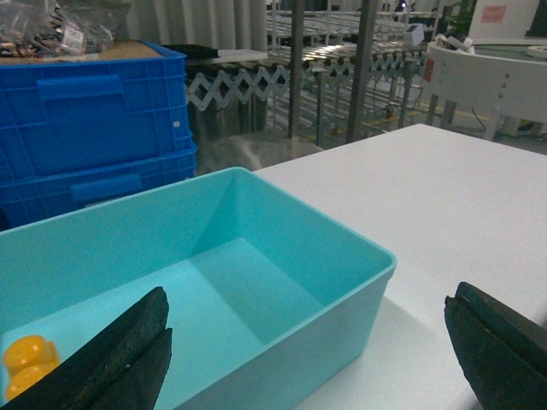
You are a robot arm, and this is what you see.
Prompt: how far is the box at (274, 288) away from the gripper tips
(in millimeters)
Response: 285

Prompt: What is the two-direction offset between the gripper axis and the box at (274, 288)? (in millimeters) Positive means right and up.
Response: -14, -193

